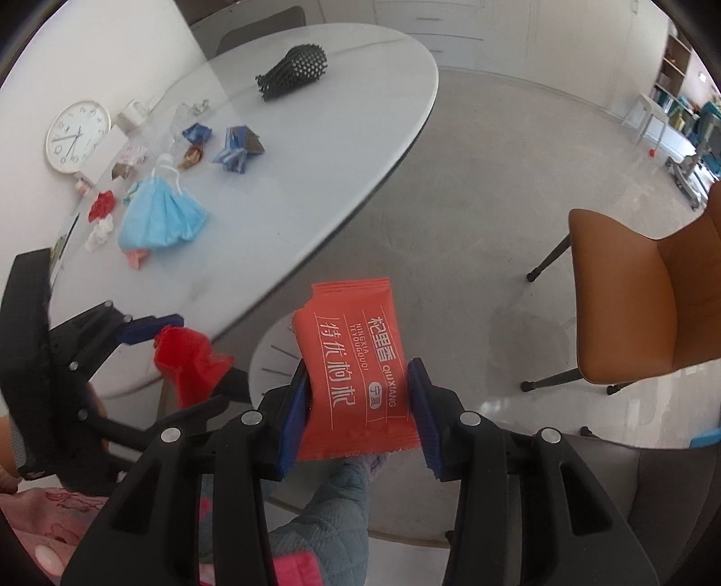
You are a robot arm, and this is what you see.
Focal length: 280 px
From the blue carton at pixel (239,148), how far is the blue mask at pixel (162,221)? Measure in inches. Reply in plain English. Looks like 4.9 in.
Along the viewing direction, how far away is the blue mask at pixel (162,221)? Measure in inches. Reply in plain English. I'd say 9.5 in.
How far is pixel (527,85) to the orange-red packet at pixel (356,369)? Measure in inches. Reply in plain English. I'd say 97.7 in.
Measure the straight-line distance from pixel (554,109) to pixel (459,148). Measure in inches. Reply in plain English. ~40.8 in
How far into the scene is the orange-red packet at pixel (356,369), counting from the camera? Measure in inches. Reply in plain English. Somewhere near 4.2 in.
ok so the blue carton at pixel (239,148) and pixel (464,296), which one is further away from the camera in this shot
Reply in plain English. Probably pixel (464,296).
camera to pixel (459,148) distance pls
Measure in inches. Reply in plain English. Somewhere near 47.2 in.
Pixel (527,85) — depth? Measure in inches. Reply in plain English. About 54.5 in from the camera.
